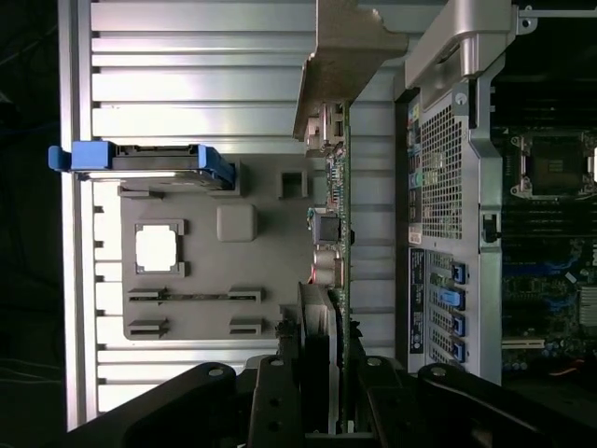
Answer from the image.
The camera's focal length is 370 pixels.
> Is the spot at pixel (32, 211) or is the spot at pixel (332, 130) the farther one from the camera?
The spot at pixel (32, 211)
> depth from camera for the spot at pixel (78, 343)
Give it in meters.
Approximately 0.425 meters
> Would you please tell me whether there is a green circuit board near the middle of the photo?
Yes, there is
> Between the long silver metal bracket near (346, 57) and the spot at pixel (332, 130), what's the distance? Give it in meters.
Approximately 0.032 meters
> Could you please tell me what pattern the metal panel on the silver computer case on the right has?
A grid of small holes
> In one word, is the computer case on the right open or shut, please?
Open
> The long silver metal bracket near (346, 57) is how far from the camera? Give it in meters.
Approximately 0.103 meters
